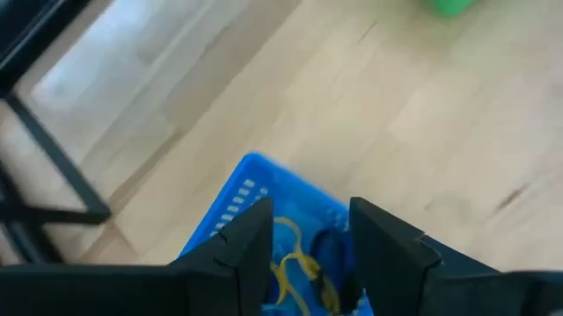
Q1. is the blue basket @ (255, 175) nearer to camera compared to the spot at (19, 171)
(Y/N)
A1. Y

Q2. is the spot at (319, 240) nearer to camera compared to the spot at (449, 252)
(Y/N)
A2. N

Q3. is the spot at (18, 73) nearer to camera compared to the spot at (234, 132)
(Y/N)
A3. N

